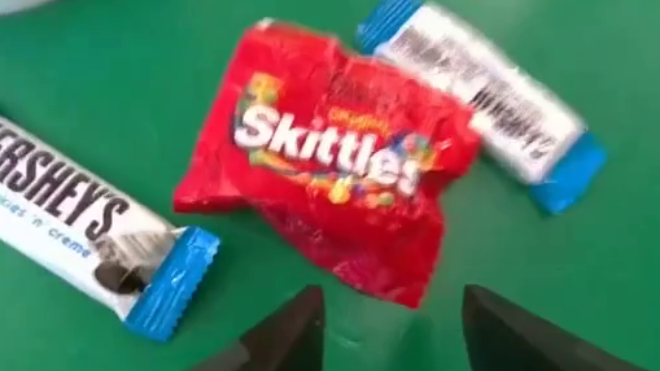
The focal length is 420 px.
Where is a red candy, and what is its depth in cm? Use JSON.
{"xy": [336, 145], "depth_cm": 11.9}
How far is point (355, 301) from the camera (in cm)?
12.8
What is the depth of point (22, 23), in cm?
13.7
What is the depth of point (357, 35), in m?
0.148
